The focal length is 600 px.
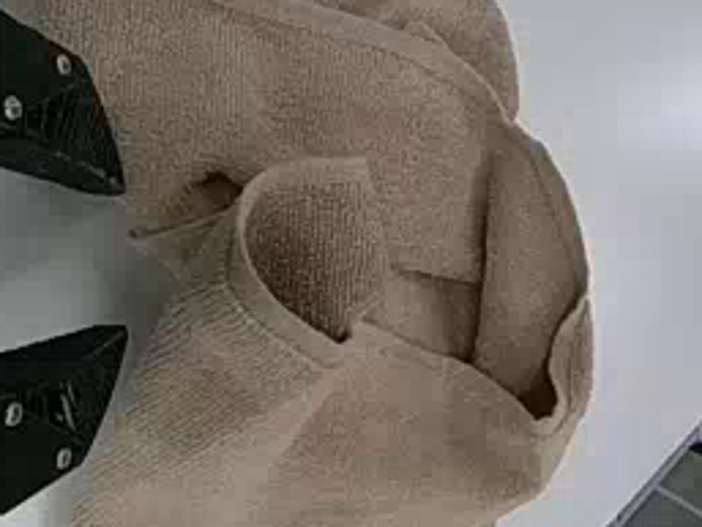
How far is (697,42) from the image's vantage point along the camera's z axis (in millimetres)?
416

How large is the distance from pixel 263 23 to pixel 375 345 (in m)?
0.141

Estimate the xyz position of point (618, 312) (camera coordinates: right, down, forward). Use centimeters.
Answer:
(18.9, 3.5, 42.6)

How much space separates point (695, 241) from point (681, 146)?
3.26 inches

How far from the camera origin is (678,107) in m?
0.419

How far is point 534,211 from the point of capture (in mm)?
275

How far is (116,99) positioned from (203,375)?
100 millimetres

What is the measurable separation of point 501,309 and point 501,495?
85 mm

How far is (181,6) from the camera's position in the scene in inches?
8.07

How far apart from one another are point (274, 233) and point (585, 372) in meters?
0.174

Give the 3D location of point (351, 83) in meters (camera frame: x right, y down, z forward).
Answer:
(0.000, -0.072, 0.235)

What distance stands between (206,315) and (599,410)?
13.99 inches

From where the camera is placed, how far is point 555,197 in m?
0.271

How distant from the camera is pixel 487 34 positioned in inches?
11.28

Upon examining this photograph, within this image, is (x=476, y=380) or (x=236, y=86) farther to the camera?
(x=476, y=380)

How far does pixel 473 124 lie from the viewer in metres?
0.263

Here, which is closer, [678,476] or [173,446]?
[173,446]

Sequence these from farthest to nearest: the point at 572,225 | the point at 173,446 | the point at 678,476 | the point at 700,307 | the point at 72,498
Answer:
the point at 678,476 → the point at 700,307 → the point at 572,225 → the point at 72,498 → the point at 173,446

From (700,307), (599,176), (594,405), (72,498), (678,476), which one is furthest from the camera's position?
(678,476)

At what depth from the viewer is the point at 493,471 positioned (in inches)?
10.74

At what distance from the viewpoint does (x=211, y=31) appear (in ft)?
0.693

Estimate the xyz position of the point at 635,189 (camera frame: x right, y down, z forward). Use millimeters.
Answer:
(192, -50, 407)

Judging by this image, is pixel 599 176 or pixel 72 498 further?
pixel 599 176
